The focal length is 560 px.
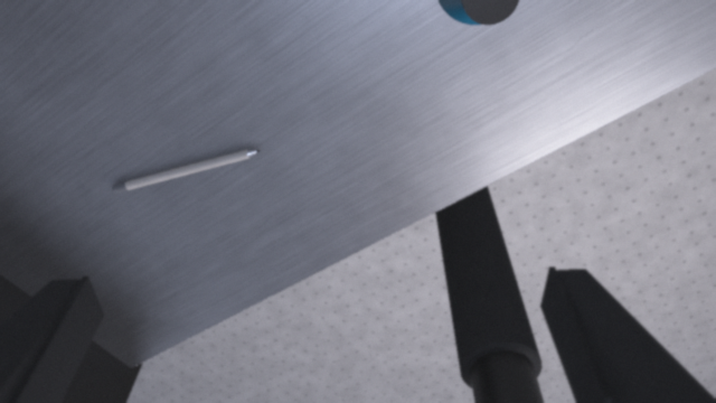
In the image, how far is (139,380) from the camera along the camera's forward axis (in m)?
2.183

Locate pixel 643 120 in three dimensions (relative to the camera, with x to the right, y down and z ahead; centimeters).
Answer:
(76.8, -21.8, 149.5)

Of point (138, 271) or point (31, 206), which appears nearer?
point (31, 206)

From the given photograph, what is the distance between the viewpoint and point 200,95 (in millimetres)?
454

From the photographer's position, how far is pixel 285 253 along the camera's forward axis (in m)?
0.549

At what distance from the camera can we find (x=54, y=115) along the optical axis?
1.532 feet

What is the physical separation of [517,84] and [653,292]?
1703 mm

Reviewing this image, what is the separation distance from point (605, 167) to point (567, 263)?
365mm

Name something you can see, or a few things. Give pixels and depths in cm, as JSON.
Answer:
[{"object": "pen", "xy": [184, 170], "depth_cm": 48.7}]

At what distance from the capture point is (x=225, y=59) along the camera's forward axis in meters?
0.436

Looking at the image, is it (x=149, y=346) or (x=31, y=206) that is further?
(x=149, y=346)

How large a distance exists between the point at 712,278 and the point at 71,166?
76.83 inches

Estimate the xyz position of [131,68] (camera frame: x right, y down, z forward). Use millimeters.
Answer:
(-180, -105, 442)

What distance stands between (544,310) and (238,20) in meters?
0.363

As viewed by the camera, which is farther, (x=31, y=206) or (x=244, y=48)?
(x=31, y=206)

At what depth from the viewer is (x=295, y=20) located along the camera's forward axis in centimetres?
41.7

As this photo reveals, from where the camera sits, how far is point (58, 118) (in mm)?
468

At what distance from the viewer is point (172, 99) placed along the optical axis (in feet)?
1.496
